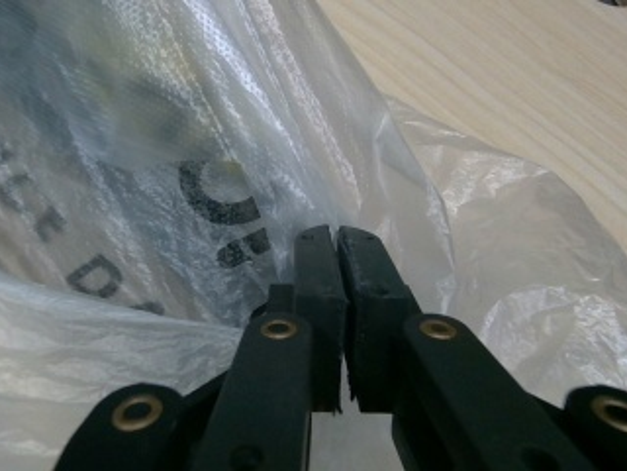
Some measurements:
The spot at pixel [234, 42] sits 16.8 centimetres from the camera.
The spot at pixel [586, 248] sits 19.7 centimetres from the camera.
The spot at pixel [173, 338] sits 14.4 centimetres from the camera.
The spot at pixel [179, 67] sits 17.1 centimetres from the camera.
